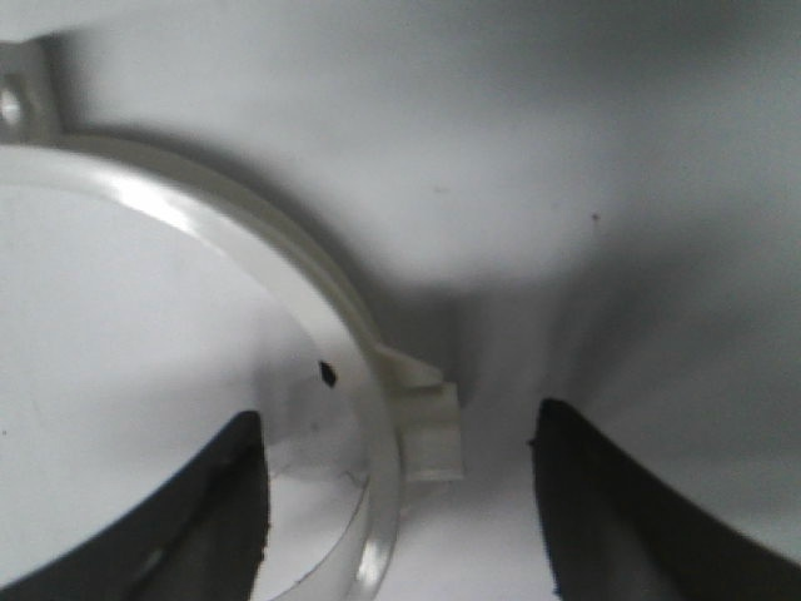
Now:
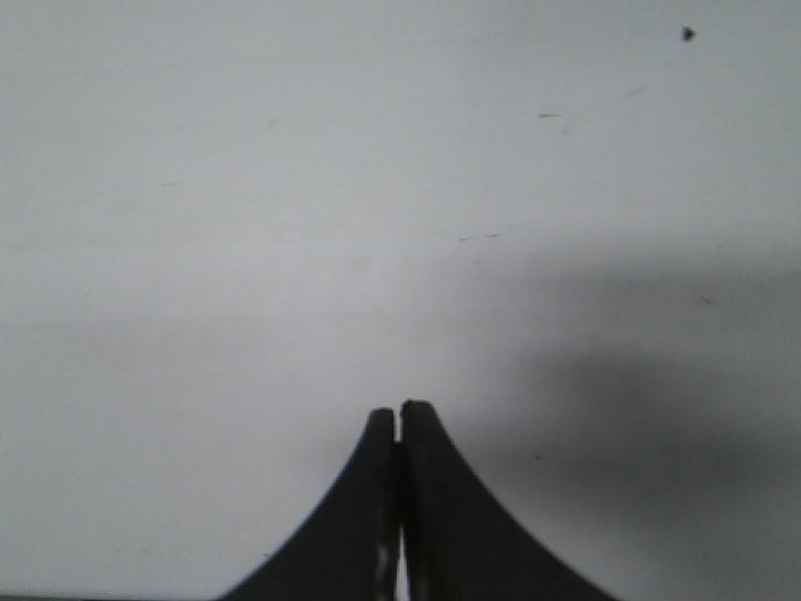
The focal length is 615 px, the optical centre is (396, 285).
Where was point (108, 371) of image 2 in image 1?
out of view
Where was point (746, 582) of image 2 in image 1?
out of view
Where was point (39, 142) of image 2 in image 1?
out of view
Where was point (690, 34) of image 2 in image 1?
[325, 375]
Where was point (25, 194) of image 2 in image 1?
out of view
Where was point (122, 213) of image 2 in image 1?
out of view
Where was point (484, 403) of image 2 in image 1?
out of view
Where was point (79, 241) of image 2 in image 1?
out of view
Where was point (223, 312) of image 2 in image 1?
out of view
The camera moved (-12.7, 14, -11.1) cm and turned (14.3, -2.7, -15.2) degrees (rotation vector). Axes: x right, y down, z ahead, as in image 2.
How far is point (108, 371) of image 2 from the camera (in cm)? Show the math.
Same point in image 1: out of view, so can't triangulate
Estimated depth ≈ 26.0 cm
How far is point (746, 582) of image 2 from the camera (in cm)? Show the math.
Same point in image 1: out of view, so can't triangulate
Estimated depth ≈ 24.0 cm
